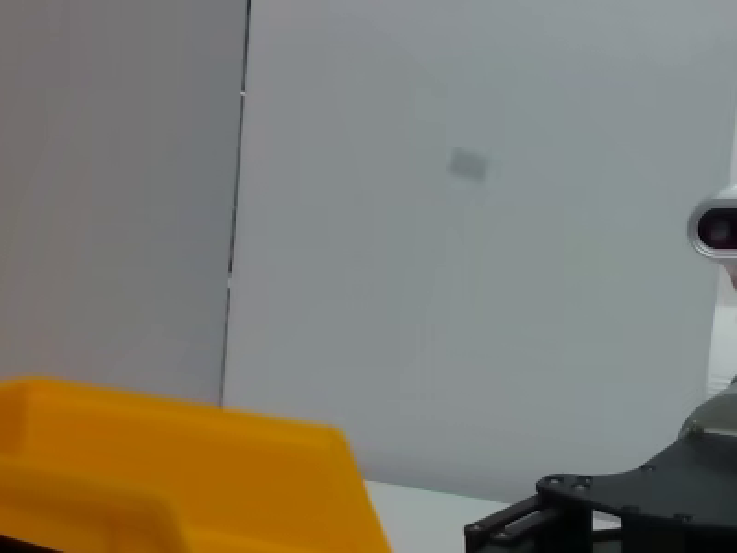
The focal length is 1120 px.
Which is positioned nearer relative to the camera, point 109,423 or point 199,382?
point 109,423

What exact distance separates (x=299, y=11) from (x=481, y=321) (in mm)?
293

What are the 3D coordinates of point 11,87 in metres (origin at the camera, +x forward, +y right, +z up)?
(0.684, -0.210, 0.111)

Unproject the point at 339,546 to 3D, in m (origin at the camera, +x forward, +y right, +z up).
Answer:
(0.520, -0.013, -0.125)

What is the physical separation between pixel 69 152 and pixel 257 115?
0.766ft

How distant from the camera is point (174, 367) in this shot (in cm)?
88.4

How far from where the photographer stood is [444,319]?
90.9cm

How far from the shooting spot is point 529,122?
88.1 cm

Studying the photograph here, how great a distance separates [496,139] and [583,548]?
557 mm

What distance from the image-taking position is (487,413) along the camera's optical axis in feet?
2.964

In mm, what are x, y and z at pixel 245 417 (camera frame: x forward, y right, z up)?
(543, -59, -68)

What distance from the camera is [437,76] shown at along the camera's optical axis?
0.899m

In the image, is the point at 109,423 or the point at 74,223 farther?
the point at 74,223

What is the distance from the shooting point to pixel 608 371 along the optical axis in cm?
87.6

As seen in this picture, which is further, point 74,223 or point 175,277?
point 175,277

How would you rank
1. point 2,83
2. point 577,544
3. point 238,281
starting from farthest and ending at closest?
point 238,281 > point 2,83 > point 577,544

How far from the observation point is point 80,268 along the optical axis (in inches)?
29.96

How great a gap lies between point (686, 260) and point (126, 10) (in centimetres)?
44.9

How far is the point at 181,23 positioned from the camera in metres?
0.847

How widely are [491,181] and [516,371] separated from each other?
0.505ft

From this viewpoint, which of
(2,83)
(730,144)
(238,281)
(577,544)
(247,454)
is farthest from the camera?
(238,281)

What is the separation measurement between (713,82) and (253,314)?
0.416 m

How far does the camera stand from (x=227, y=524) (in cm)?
54.2
